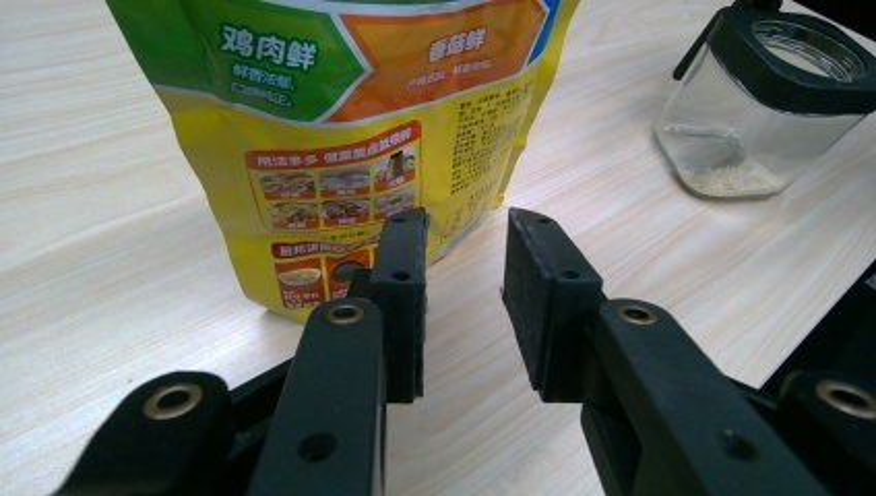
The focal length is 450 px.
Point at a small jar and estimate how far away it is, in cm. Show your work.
Pixel: (773, 94)
Endpoints: (689, 67), (829, 146)
Size in pixels = sqrt((829 - 689)^2 + (146 - 67)^2) = 161 px
True size: about 8.6 cm
Depth = focal length * true size / size in pixels = 450 * 8.6 / 161 = 24.0 cm
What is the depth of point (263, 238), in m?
0.149
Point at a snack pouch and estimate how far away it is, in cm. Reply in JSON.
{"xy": [352, 106], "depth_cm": 11.3}
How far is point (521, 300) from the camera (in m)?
0.096
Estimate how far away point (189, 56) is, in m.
0.093
